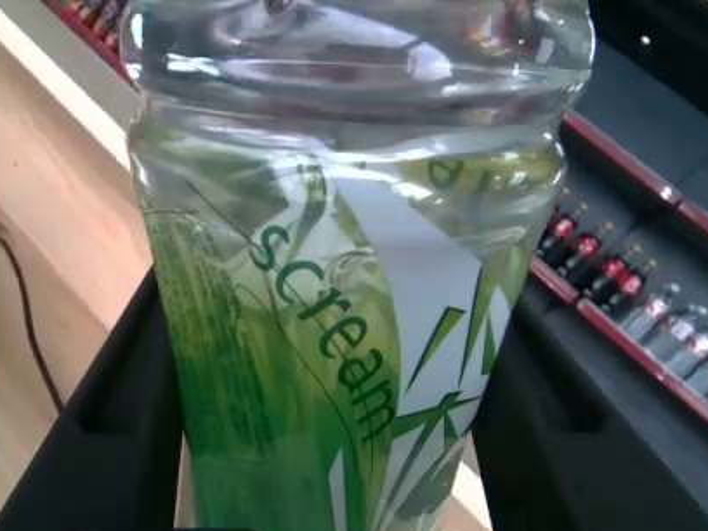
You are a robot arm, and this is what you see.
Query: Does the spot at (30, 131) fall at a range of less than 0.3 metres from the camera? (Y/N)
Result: N
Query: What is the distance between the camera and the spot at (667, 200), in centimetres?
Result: 198.2
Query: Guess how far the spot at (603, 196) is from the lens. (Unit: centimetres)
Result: 210.4
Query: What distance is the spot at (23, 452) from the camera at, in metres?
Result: 0.297
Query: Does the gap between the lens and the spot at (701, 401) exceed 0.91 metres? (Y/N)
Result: Y
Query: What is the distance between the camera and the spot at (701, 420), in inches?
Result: 68.5
